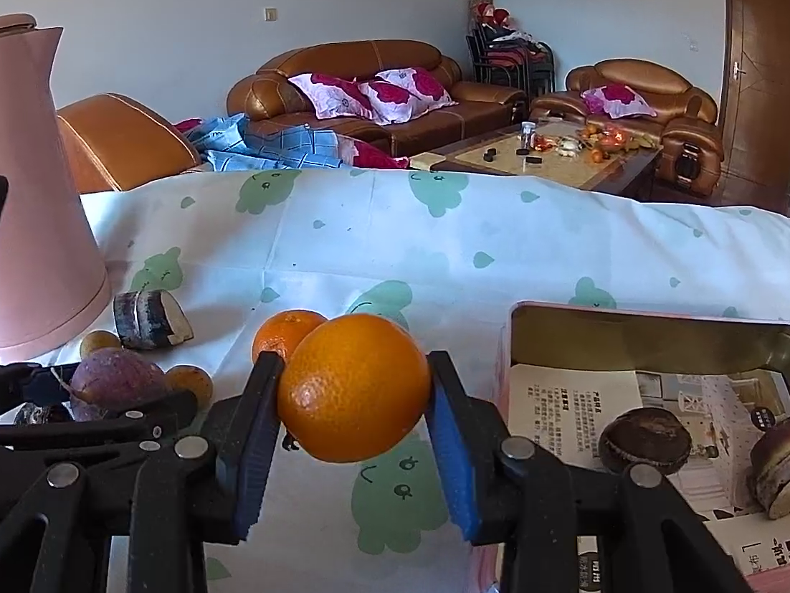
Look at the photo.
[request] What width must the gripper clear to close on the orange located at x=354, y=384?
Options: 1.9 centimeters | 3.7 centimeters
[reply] 3.7 centimeters
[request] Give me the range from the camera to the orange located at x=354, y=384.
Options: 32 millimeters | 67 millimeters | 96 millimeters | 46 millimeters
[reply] 96 millimeters
